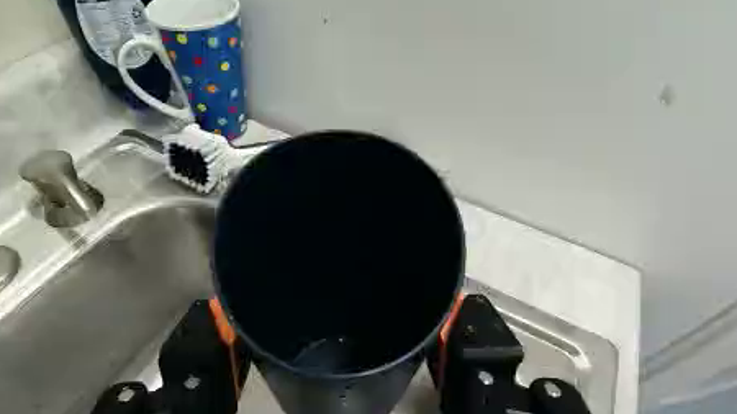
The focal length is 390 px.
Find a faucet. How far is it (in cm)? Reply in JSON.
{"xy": [69, 198], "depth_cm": 36.6}
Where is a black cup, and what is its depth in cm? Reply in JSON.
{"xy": [339, 239], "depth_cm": 18.3}
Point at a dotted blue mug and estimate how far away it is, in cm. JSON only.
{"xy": [197, 31], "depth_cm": 35.3}
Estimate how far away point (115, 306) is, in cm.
40.7
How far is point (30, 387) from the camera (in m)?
0.35
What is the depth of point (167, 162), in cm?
40.2
